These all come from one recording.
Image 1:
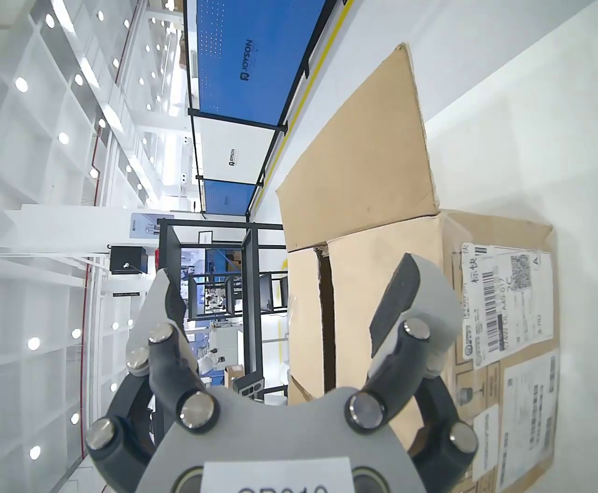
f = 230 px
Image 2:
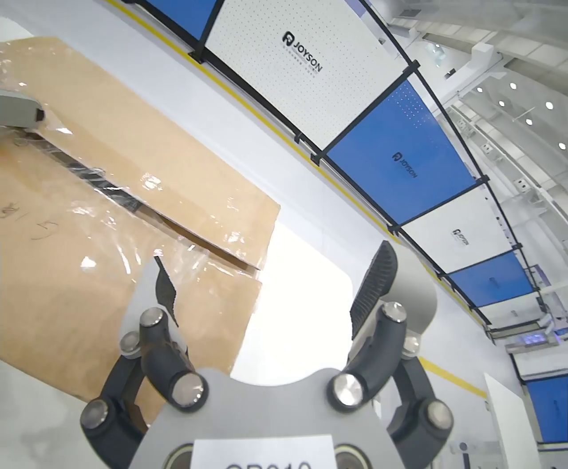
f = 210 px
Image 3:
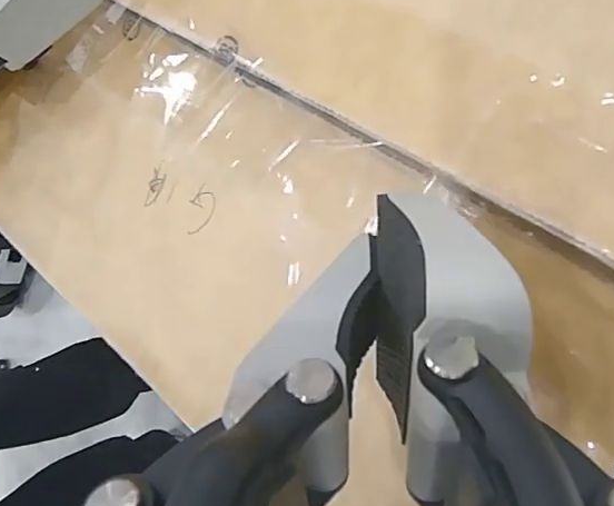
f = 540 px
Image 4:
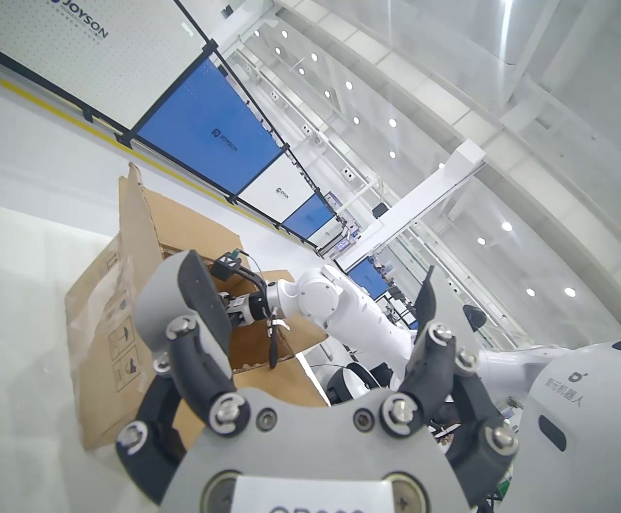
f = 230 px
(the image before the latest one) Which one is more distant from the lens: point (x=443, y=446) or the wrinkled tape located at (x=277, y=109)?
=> The wrinkled tape located at (x=277, y=109) is more distant.
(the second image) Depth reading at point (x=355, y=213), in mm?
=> 2394mm from the camera.
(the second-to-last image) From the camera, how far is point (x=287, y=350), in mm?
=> It's about 93mm away.
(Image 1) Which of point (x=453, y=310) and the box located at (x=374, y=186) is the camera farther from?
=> The box located at (x=374, y=186) lies farther out.
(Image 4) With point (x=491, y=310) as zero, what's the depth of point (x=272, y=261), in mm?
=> Looks like -3551mm.
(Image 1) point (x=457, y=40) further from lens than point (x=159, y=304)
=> Yes
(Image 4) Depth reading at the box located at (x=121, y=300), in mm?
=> The camera is 274mm from the box located at (x=121, y=300).
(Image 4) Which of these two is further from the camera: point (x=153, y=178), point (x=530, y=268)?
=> Farther: point (x=530, y=268)
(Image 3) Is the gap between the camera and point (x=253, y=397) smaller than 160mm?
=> Yes
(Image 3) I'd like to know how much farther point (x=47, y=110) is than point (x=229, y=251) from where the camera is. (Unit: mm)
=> Point (x=47, y=110) is farther by 54mm.
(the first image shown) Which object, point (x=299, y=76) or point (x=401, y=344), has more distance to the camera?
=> It would be point (x=299, y=76).
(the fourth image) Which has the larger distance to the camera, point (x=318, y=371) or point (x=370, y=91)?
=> Point (x=370, y=91) is the farther one.
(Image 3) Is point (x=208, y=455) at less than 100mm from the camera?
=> Yes
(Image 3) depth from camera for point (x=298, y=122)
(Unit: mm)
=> About 163mm from the camera.
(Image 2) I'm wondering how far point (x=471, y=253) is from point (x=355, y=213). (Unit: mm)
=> Roughly 2140mm in a straight line.
